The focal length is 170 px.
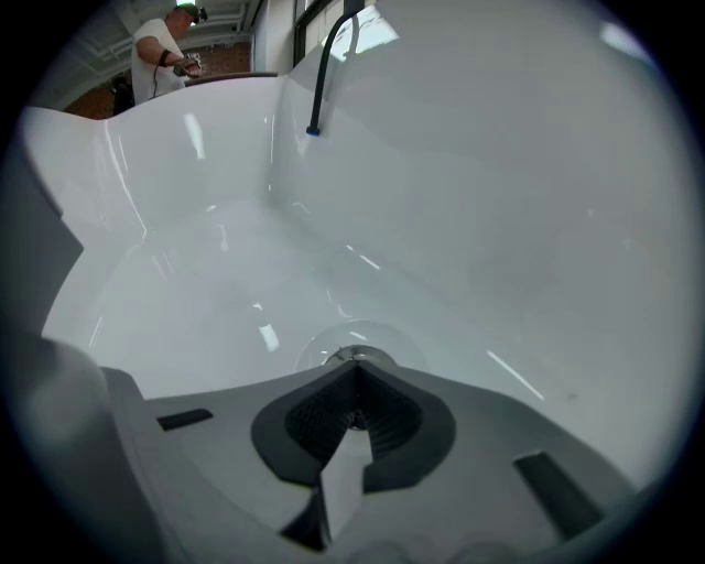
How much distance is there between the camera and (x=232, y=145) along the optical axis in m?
0.34

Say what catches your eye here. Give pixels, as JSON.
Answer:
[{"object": "drain stopper", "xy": [354, 356]}]
